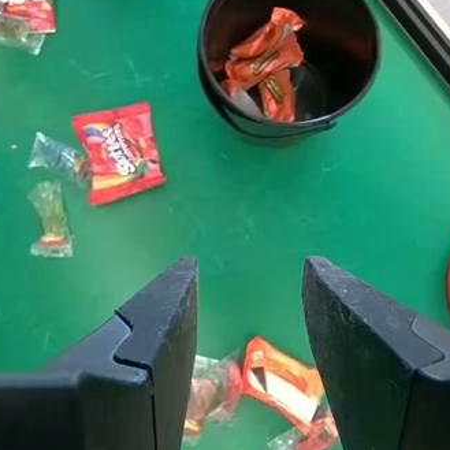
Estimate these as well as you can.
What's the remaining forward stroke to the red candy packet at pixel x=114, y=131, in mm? That'd be 352 mm.
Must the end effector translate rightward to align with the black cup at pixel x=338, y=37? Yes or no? Yes
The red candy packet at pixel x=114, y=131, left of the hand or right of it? Confirmed: left.
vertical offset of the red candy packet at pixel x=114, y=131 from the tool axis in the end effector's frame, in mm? It's 33 mm down in the gripper's frame.
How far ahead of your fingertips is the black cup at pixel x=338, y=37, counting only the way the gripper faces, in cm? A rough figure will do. Around 34 cm to go.
